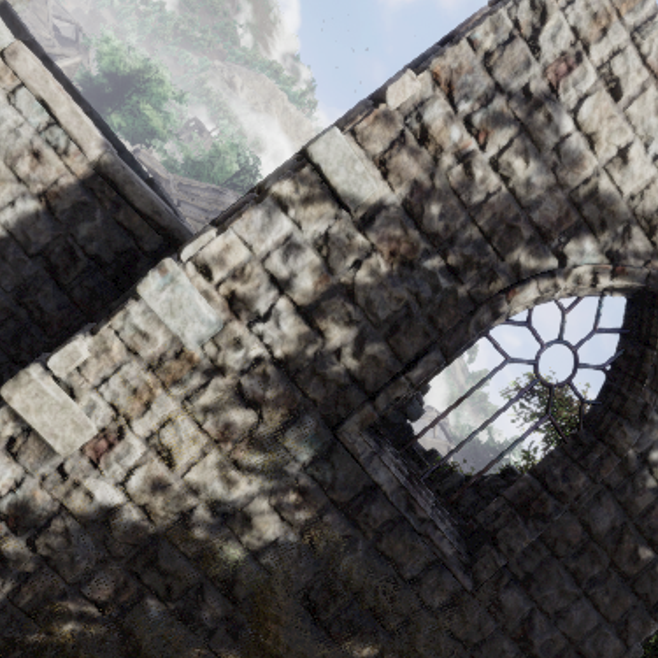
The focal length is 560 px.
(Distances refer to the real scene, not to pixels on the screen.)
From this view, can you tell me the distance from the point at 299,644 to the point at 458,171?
14.6 ft

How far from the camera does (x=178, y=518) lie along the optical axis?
4.78 metres

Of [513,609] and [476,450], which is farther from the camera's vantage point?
[476,450]

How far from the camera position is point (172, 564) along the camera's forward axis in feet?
15.9

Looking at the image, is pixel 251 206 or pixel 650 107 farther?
pixel 650 107

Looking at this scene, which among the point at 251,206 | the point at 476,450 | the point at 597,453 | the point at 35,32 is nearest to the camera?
the point at 251,206

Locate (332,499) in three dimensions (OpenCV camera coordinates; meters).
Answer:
(0.03, 1.49, 5.04)

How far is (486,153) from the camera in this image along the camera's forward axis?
4.76m

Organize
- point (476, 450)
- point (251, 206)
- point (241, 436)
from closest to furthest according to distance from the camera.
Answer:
point (251, 206)
point (241, 436)
point (476, 450)

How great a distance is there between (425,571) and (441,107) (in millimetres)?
4151

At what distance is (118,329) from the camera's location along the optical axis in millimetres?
4419

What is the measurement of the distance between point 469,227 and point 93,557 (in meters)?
4.21

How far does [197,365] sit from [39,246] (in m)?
2.20

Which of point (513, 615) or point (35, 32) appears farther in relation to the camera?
point (35, 32)

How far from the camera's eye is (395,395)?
497 centimetres

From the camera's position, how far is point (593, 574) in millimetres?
5733

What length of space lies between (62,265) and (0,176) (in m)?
0.99

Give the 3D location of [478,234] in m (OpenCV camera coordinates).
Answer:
(1.29, -0.83, 4.87)

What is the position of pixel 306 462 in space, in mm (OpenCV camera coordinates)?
(-203, 1143, 4928)

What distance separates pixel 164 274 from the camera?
4.36 metres

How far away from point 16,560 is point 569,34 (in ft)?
20.8

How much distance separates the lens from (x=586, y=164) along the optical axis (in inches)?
195

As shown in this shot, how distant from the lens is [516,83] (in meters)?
4.70
